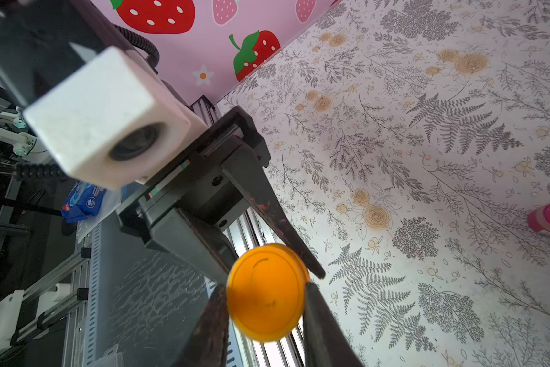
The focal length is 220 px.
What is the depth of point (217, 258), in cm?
11.4
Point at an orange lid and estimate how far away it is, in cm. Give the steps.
Position in the image: (269, 275)
Edges: (227, 284), (304, 299)
Apparent span = sqrt((304 - 227)^2 + (299 - 284)^2) = 78 px
Actual span: about 3.2 cm
Distance = focal length * actual span / apparent span = 220 * 3.2 / 78 = 9.0 cm
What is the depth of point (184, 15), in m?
0.543
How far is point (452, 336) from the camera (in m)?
0.279
